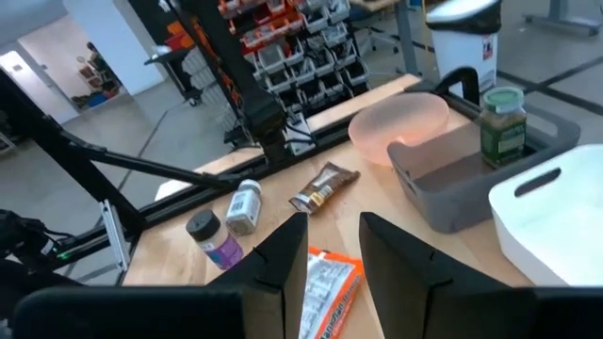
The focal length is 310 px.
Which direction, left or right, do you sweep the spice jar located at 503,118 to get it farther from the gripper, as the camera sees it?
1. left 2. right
2. right
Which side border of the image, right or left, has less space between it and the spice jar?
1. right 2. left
1. right
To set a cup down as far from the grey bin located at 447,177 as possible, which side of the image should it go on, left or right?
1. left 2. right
1. left
